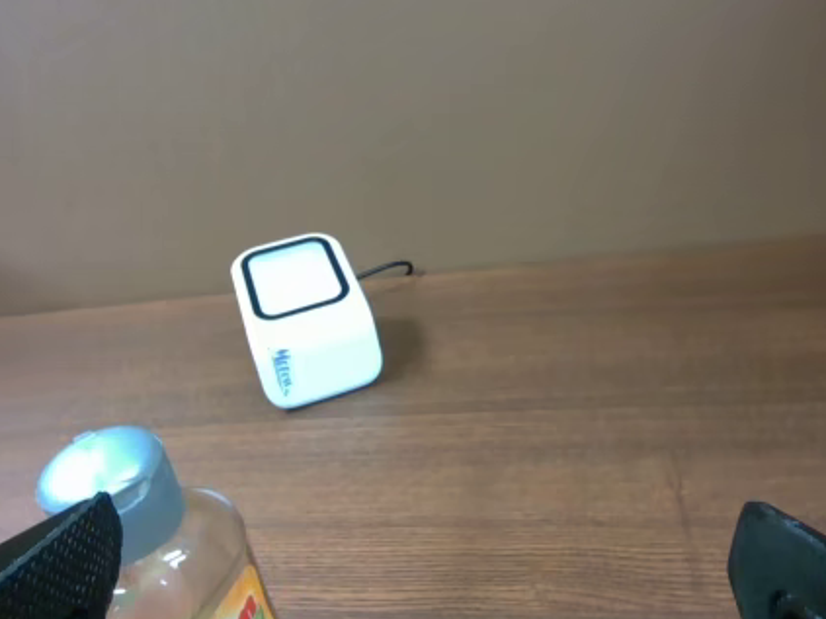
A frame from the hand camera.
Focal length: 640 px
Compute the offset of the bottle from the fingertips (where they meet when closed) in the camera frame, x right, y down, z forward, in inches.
(-2.5, 1.9, 2.9)
